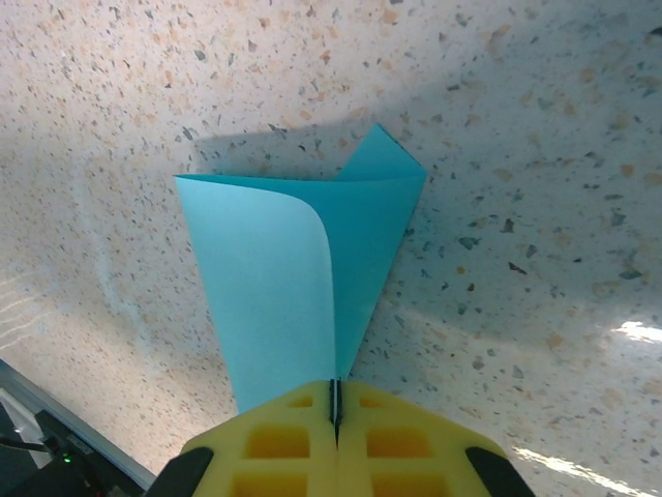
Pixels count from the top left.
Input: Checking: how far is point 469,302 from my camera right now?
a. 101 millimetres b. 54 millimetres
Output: a. 101 millimetres
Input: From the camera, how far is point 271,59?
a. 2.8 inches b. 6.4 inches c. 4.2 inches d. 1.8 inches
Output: c. 4.2 inches
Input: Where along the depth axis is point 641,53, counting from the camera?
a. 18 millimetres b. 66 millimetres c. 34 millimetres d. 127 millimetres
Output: b. 66 millimetres
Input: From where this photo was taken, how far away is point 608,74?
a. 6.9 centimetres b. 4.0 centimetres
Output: a. 6.9 centimetres
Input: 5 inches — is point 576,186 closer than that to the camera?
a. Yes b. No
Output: a. Yes
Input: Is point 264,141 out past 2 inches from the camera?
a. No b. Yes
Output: b. Yes
